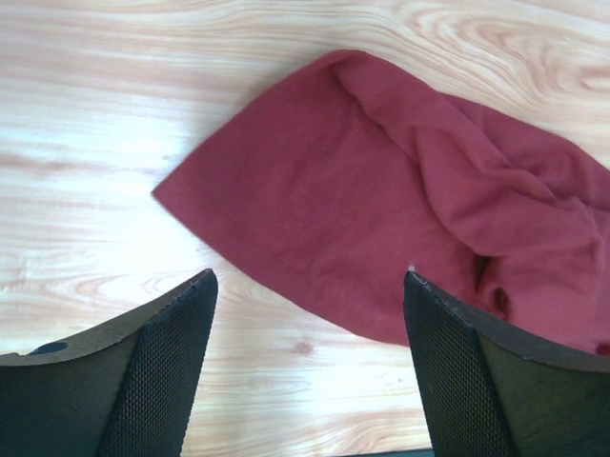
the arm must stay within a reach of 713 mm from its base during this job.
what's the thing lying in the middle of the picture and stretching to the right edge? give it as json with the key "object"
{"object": "dark red cloth"}
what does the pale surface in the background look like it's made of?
wood, or a wood-look finish
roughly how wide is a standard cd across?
about 12 cm
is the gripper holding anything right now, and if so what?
nothing, the jaws are open
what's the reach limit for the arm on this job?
the arm has to stay within 713 mm of its base.
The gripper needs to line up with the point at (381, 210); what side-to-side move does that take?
Right: 0.06 m
